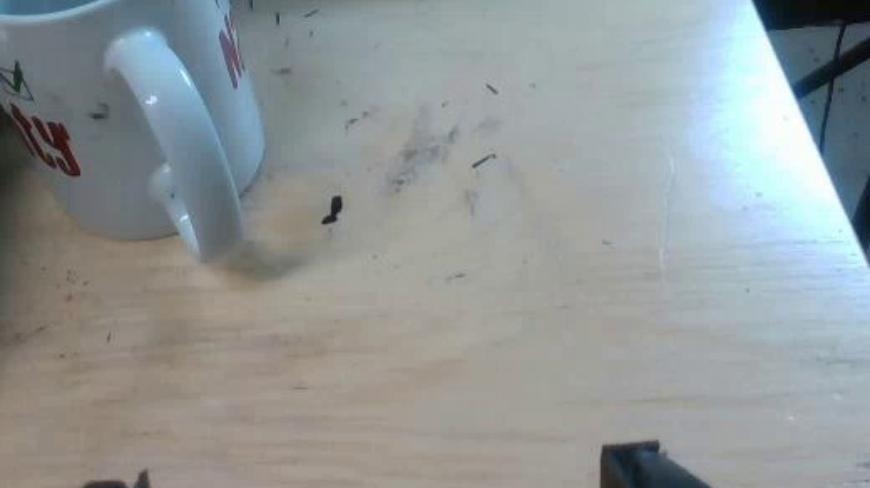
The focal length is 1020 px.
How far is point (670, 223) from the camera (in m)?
0.34
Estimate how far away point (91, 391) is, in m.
0.33
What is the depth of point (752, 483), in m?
0.28
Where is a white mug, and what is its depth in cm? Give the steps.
Position in the image: (84, 57)
Endpoints: (1, 106), (237, 36)
Apparent size = sqrt((237 - 1)**2 + (106 - 36)**2) = 246 px
Real size ~ 7.7 cm
Depth = focal length * real size / apparent size = 1020 * 7.7 / 246 = 31.9 cm
